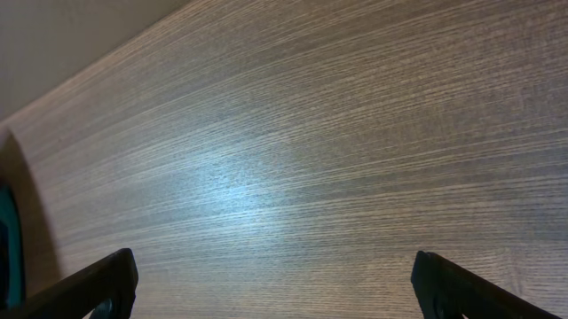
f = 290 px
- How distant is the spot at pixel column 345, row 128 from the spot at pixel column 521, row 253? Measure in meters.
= 0.142
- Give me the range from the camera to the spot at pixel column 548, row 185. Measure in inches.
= 7.0
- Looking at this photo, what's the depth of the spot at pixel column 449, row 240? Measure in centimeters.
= 20.0
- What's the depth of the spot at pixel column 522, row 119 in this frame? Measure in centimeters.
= 18.3
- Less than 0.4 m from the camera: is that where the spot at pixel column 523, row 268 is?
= Yes.
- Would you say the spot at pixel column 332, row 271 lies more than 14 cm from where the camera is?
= Yes.
